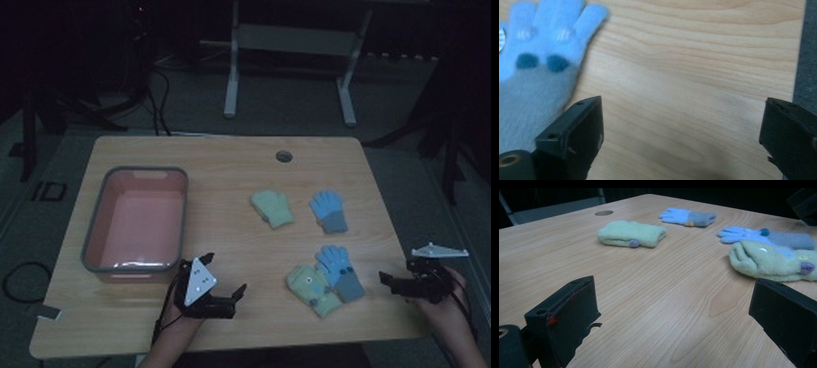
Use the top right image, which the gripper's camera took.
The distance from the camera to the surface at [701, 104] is 0.14 m.
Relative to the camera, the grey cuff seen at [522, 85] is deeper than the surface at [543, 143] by 0.07 m.
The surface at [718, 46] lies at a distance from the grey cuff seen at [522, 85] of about 0.13 m.
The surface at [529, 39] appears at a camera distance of 0.15 m.
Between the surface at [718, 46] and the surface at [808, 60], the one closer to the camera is the surface at [718, 46].
